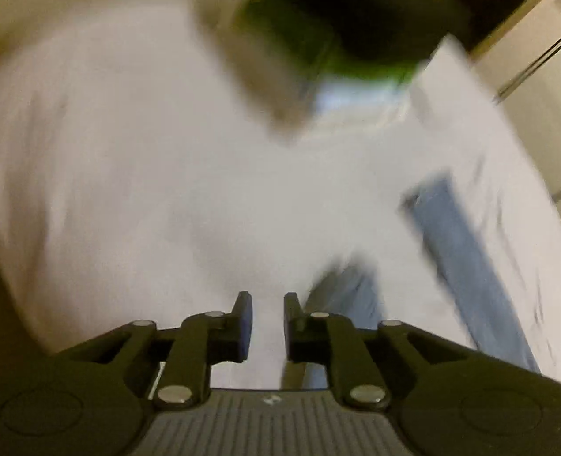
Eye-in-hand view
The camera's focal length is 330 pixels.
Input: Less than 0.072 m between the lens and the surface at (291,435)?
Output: yes
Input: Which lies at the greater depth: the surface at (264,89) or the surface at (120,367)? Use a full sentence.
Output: When the surface at (264,89) and the surface at (120,367) are compared by camera distance, the farther is the surface at (264,89).
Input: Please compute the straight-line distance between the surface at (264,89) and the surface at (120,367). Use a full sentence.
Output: Between the surface at (264,89) and the surface at (120,367), the distance is 0.409 m.
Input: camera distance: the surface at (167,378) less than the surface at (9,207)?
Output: yes
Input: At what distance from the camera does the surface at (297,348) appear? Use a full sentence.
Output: In camera coordinates, the surface at (297,348) has a depth of 0.101 m.
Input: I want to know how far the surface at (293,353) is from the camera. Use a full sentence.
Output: Measured from the camera, the surface at (293,353) is 0.102 m away.
